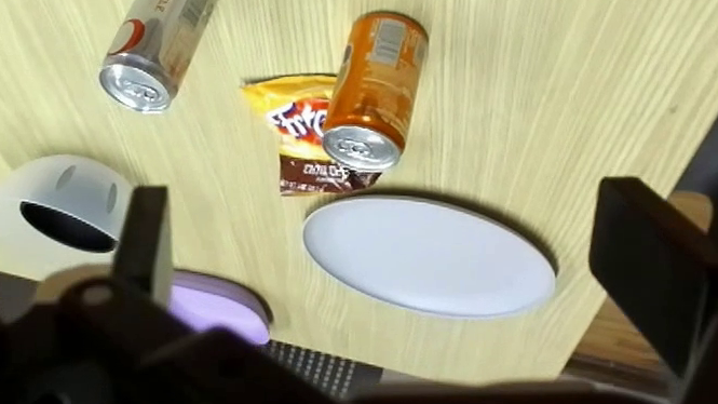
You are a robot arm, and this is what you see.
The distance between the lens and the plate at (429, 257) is 854mm.
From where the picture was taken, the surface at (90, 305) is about 111mm away.
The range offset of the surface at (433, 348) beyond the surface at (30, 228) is 205mm.
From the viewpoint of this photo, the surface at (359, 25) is 543mm away.
